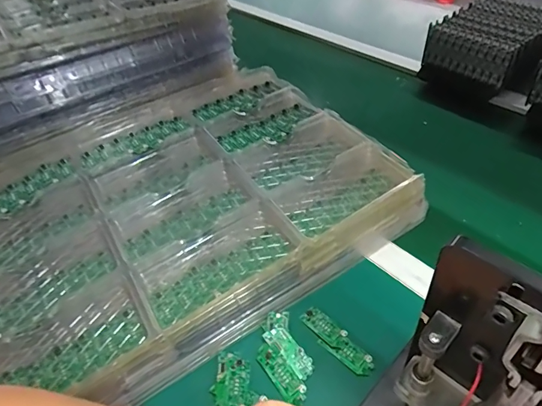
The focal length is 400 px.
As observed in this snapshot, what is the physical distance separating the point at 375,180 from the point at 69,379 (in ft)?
1.325

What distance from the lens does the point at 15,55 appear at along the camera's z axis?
0.605 meters

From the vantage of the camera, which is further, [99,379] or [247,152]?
[247,152]

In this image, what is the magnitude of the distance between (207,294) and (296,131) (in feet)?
0.927

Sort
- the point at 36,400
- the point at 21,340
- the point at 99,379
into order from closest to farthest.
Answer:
the point at 36,400 → the point at 99,379 → the point at 21,340

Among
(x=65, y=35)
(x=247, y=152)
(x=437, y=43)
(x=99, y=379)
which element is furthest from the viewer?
(x=437, y=43)

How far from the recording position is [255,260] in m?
0.456

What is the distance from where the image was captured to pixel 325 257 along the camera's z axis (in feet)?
1.472

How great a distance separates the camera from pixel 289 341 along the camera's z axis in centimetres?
42.1

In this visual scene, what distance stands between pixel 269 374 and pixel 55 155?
45.2 cm

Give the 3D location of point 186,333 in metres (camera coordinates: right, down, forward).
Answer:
(-0.082, 0.129, 0.403)

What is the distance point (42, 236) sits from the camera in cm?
50.9

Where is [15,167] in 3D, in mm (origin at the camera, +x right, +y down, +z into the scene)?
(-381, -53, 612)

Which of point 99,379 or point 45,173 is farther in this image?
point 45,173

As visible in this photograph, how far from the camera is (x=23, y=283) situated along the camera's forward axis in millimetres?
470

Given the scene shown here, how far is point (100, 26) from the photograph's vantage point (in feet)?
2.147

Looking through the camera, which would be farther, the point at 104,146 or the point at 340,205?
the point at 104,146

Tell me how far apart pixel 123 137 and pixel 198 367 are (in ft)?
1.240

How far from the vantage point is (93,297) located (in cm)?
43.8

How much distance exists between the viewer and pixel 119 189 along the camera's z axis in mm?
577

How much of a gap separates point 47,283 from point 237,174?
26.1cm

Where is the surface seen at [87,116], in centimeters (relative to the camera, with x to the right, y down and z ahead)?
(-31.7, -15.0, 70.4)

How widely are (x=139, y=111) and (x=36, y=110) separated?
0.170m
